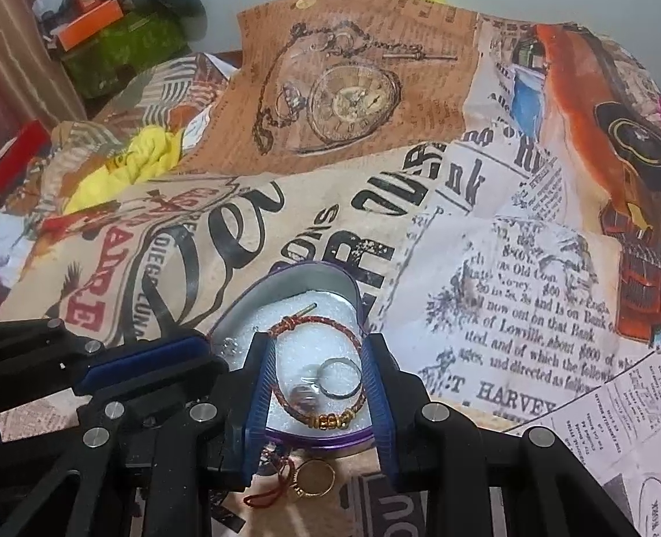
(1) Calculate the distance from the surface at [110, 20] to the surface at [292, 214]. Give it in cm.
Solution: Around 138.6 centimeters, point to point.
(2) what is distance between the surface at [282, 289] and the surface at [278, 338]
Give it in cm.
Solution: Around 3.0 centimeters.
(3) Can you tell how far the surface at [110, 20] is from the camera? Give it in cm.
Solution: About 92.9 centimeters.
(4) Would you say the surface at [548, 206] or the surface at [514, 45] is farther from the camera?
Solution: The surface at [514, 45] lies farther out.
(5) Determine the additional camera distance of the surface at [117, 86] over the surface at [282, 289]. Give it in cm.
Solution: That's about 96.0 centimeters.
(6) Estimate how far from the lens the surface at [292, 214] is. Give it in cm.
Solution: 27.3 centimeters or so.
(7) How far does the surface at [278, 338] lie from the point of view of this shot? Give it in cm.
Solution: Somewhere near 17.8 centimeters.
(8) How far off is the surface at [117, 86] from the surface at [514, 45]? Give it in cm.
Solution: They're about 144.4 centimeters apart.
